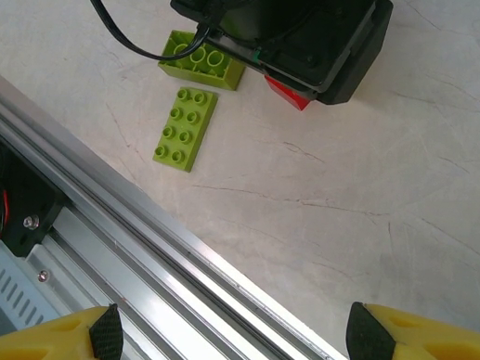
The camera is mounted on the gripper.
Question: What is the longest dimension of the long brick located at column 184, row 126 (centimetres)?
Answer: Looks like 6.3 cm.

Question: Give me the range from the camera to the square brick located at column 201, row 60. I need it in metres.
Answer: Depth: 0.273 m.

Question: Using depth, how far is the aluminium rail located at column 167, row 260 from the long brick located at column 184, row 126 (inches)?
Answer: Looks like 4.1 in.

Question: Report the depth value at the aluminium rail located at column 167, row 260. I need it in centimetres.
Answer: It's about 27.9 cm away.

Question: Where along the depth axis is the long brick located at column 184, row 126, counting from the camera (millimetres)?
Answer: Somewhere near 282 mm.

